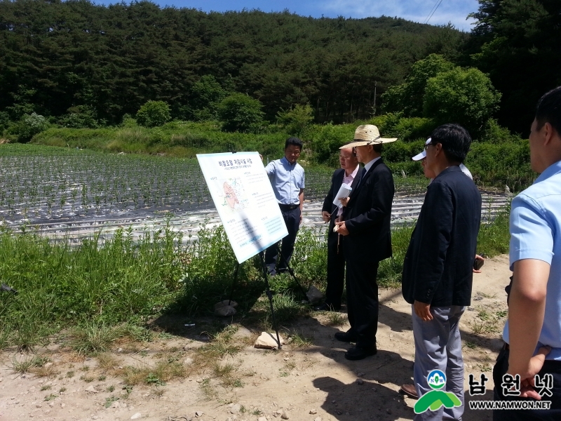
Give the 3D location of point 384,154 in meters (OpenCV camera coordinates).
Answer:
(4.84, -2.62, 19.45)

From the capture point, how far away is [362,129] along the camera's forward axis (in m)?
3.29

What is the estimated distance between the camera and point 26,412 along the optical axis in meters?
2.57

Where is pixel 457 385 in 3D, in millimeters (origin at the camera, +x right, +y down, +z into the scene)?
(1017, 1005, 2404)

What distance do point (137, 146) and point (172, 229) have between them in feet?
78.6

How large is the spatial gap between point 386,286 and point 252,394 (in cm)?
239

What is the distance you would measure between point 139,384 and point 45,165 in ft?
57.2

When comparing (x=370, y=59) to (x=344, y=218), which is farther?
(x=370, y=59)

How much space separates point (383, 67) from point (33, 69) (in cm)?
4096

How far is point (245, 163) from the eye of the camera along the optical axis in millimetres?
3814

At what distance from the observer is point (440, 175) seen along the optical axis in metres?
2.21

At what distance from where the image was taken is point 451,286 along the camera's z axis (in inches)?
86.4

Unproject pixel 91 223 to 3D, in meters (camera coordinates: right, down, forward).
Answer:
(-3.63, 0.25, 8.05)

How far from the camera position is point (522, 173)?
1409cm

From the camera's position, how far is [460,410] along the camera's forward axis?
2295 mm

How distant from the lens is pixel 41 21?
58.8 metres

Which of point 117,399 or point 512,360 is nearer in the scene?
point 512,360

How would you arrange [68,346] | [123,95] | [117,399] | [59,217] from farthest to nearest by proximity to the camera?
[123,95], [59,217], [68,346], [117,399]

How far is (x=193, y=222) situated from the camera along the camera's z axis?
809 cm

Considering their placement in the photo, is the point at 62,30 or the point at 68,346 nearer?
the point at 68,346

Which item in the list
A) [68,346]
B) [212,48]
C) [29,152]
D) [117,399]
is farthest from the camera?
[212,48]

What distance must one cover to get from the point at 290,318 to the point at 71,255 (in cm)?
239

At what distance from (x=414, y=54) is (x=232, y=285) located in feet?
168
